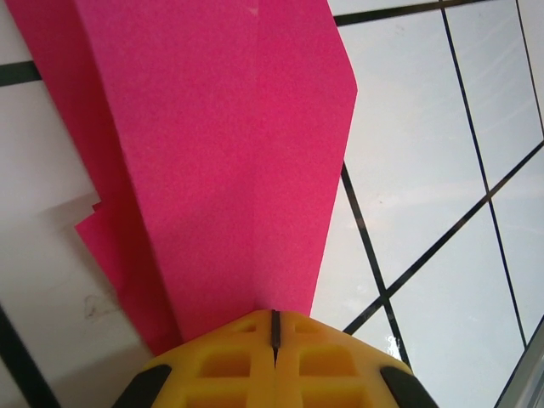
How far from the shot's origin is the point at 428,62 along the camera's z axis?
15.2 centimetres

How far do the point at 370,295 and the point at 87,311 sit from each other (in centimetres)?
9.2

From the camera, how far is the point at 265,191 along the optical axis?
0.090 m

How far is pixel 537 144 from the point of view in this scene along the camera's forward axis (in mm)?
225

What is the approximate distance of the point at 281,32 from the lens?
9.6cm

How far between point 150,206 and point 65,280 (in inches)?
0.91

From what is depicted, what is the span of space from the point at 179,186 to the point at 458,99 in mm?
153

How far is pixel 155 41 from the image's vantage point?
0.071 m

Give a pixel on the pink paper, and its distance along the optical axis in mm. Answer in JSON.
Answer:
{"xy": [221, 153], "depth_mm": 81}

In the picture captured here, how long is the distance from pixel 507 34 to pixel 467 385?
203 millimetres

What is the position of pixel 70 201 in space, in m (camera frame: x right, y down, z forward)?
(-0.042, -0.001, 0.070)

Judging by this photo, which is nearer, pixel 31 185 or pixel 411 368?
pixel 31 185

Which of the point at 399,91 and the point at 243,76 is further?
the point at 399,91

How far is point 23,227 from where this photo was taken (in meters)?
0.066

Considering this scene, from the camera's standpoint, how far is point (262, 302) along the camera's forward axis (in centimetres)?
9.1

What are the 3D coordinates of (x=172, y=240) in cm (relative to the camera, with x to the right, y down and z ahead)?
(-2.2, 0.8, 7.5)

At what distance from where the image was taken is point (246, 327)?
81 millimetres

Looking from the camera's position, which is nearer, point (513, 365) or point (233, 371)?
point (233, 371)
